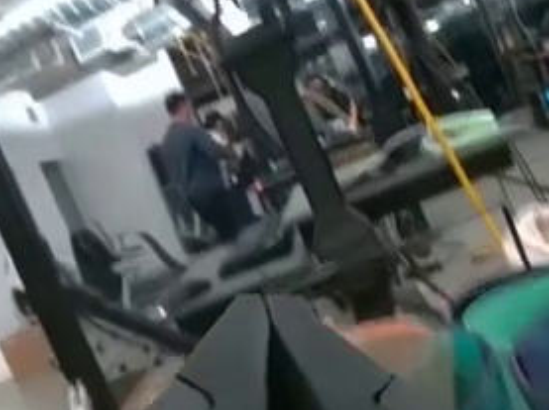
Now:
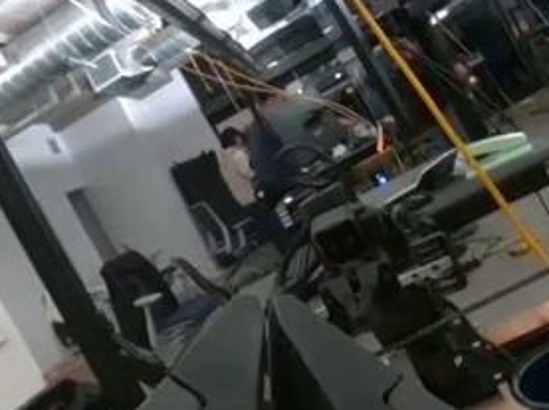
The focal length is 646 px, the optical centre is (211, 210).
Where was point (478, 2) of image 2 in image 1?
[468, 17]
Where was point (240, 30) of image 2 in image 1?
[230, 16]
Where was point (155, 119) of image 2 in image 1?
[138, 99]
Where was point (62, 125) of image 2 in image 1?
[42, 94]
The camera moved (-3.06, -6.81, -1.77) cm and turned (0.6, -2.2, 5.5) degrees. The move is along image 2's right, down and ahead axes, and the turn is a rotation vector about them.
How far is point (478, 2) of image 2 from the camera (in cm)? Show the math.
Match in image 1: (468, 17)
Lens distortion: small
Without the rotation = (468, 17) rotated by (-0.6, 2.2, -5.5) degrees = (476, -4)
Disparity in y = -4 - 2 = -6 px, too small to triangulate
Depth ≈ 533.4 cm
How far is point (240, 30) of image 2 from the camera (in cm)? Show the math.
Match in image 1: (230, 16)
Lens distortion: small
Without the rotation = (230, 16) rotated by (-0.6, 2.2, -5.5) degrees = (236, 21)
Disparity in y = 21 - 30 = -9 px, too small to triangulate
Depth ≈ 517.6 cm
